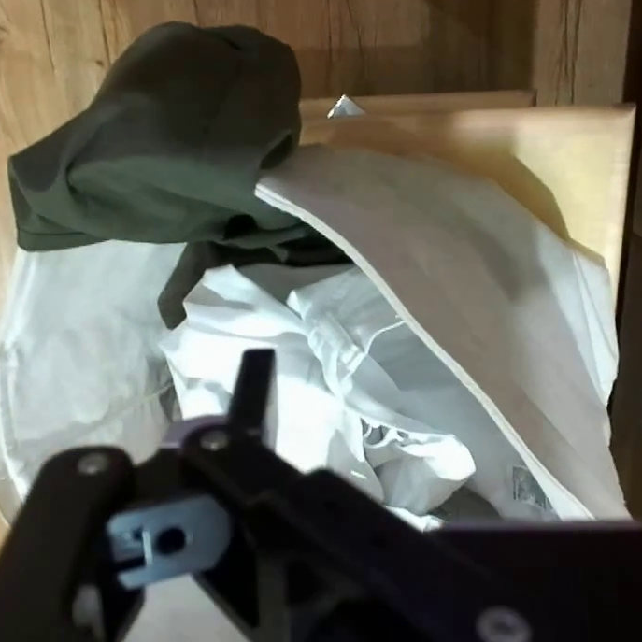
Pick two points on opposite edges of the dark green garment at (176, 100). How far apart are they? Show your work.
Physical size ≈ 13.5 cm
Edge pixels: (169, 242), (180, 23)
Apparent size = sqrt((180 - 169)^2 + (242 - 23)^2) = 219 px
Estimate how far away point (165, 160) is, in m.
0.332
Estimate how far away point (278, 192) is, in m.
0.325
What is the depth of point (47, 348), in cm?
41.9
